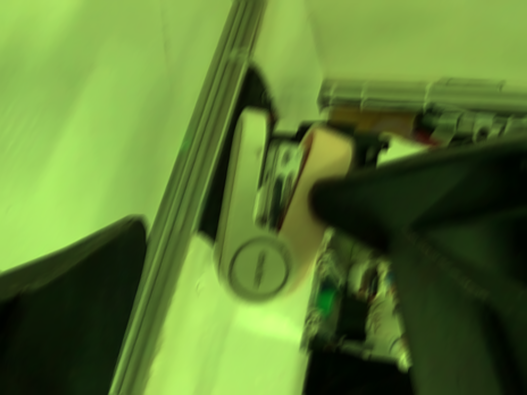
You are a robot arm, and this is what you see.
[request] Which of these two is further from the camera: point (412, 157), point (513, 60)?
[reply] point (513, 60)
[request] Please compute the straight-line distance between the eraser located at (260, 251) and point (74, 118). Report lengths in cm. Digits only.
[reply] 16.9
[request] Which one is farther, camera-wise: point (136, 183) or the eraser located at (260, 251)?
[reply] point (136, 183)
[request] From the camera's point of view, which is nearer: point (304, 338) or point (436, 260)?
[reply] point (436, 260)
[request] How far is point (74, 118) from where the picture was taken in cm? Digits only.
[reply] 27.0
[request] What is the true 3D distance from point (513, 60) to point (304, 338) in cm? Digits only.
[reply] 61.0
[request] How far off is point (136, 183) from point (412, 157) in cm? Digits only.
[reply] 23.1
